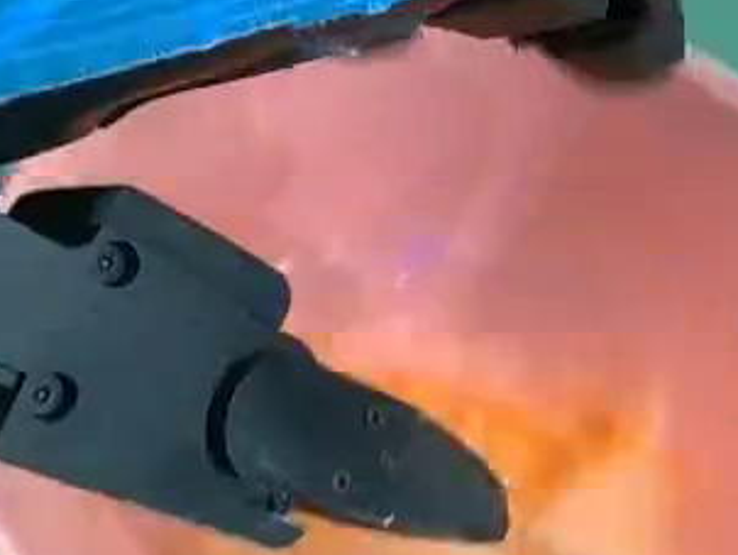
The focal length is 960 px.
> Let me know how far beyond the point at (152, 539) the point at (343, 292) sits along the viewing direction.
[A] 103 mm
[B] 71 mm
B
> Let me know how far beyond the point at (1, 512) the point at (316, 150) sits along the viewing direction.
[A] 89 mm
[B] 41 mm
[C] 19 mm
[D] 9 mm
A
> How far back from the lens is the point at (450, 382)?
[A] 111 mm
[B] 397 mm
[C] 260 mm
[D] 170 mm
C
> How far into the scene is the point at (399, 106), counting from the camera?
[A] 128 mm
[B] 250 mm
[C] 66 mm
B
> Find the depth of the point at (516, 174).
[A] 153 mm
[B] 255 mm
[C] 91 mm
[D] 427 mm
B
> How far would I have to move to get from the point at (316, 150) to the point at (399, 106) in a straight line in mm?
24 mm
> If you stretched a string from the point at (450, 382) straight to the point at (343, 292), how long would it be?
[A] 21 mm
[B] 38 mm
B
